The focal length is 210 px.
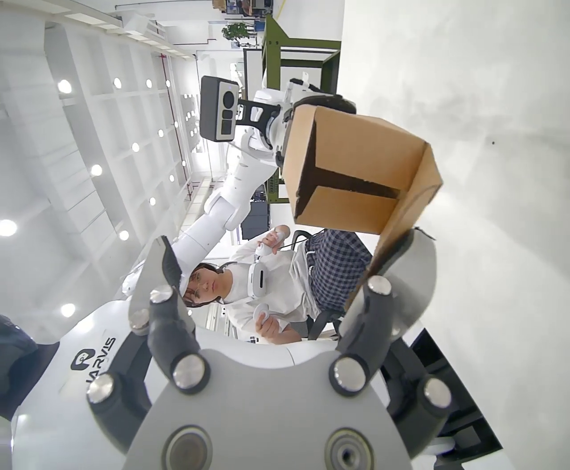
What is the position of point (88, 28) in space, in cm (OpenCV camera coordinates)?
(-331.1, -333.6, 321.5)

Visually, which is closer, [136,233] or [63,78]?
[63,78]

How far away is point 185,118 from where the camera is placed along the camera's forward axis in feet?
19.417

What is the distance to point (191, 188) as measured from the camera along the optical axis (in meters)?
6.540

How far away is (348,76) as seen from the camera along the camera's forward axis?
489 mm

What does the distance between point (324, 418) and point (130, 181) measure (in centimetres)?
531.4

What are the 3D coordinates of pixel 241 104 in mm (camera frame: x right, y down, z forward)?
(-53, -158, 282)

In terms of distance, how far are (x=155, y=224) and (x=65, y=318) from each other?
257.1cm

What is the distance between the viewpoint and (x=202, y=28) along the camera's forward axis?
4576 mm

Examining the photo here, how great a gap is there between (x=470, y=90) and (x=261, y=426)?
34.3cm

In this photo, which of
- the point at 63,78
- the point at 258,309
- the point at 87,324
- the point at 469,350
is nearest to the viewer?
the point at 469,350

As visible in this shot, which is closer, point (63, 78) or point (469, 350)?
point (469, 350)

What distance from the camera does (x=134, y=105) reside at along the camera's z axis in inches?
174.82

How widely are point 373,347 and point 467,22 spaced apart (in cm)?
35.2

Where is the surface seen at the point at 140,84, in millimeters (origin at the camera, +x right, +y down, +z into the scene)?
(-3196, -3133, 4609)

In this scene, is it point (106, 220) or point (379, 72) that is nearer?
point (379, 72)

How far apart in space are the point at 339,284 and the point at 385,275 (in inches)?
28.29

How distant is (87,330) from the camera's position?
326 millimetres

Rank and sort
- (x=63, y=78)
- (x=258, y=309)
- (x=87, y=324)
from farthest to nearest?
(x=63, y=78), (x=258, y=309), (x=87, y=324)

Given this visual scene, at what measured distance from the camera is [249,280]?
89.0 cm

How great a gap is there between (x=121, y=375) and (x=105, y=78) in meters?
5.562

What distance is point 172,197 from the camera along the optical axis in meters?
5.817

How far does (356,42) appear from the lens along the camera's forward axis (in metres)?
0.437
